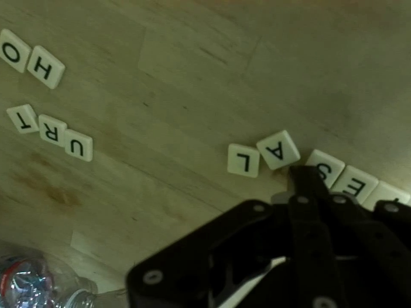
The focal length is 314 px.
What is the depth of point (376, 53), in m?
0.141
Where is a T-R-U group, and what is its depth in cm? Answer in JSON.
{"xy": [52, 129], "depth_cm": 20.7}
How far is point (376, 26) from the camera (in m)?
0.136
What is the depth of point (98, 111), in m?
0.196
